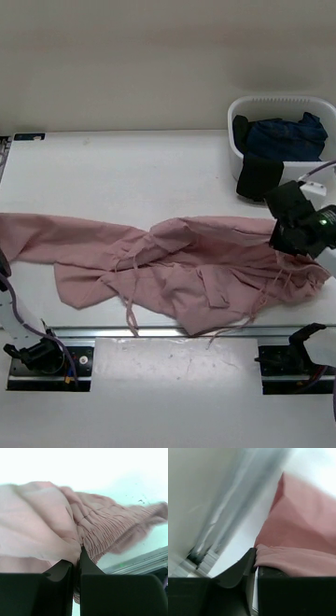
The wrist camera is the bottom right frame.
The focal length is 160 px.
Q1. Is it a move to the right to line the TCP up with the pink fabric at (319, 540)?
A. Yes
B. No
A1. A

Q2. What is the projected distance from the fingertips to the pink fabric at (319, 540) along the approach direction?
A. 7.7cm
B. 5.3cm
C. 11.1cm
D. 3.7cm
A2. D

